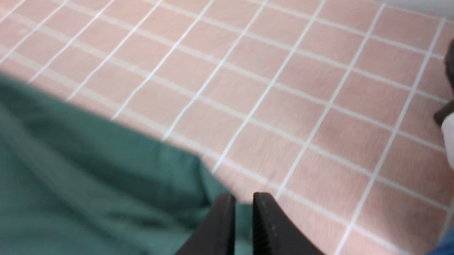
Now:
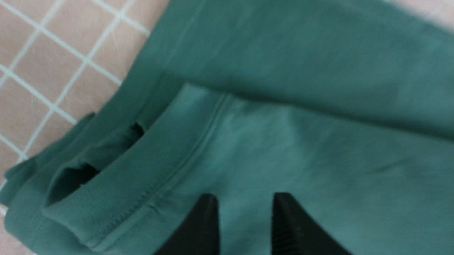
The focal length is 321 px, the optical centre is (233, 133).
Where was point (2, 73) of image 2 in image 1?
out of view
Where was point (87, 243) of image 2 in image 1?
out of view
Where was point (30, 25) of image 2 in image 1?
out of view
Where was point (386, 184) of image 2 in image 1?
out of view
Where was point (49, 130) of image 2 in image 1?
out of view
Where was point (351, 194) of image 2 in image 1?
out of view
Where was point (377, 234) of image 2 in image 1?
out of view
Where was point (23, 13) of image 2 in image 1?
out of view
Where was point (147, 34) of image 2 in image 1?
out of view
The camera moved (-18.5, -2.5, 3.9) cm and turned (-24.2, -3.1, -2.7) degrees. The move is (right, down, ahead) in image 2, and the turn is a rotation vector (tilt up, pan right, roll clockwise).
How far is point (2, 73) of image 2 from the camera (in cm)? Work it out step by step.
Match in image 1: out of view, so can't triangulate
Estimated depth ≈ 22.4 cm
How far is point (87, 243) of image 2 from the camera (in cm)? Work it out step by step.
Match in image 1: out of view, so can't triangulate
Estimated depth ≈ 17.3 cm
